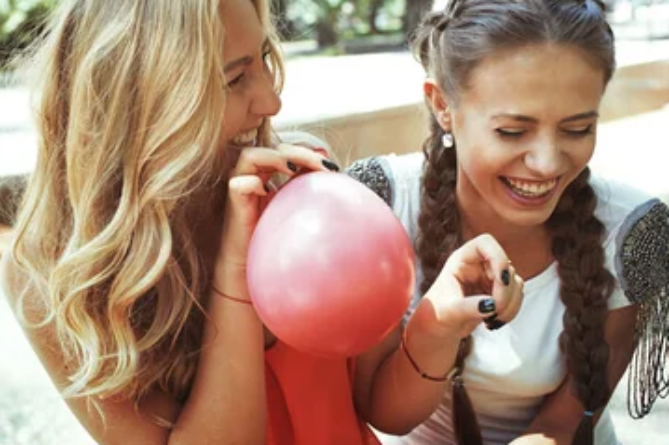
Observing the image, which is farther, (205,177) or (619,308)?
(619,308)

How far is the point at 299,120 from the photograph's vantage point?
657cm

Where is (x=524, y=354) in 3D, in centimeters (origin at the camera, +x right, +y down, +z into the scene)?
(42, 29, 224)

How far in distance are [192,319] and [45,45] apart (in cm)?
63

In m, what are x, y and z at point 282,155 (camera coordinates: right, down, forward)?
(-0.09, -0.12, 1.79)

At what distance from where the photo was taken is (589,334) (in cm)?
216

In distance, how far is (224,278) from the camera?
185cm

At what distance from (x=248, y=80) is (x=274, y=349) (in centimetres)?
54

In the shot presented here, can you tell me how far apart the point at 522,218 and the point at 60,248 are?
38.3 inches

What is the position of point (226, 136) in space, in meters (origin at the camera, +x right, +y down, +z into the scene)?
(-0.21, -0.17, 1.90)

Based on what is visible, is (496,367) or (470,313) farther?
(496,367)

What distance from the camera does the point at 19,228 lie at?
1.95 meters

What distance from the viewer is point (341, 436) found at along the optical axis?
6.49 feet

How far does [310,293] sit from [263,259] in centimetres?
12

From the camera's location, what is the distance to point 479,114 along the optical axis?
2144mm

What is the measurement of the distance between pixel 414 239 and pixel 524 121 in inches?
16.0

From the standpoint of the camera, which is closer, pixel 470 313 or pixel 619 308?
pixel 470 313

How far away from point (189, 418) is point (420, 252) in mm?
691

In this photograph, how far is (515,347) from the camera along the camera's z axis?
2254 millimetres

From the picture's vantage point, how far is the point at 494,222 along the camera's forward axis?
7.62 feet

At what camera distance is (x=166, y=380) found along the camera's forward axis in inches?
77.6
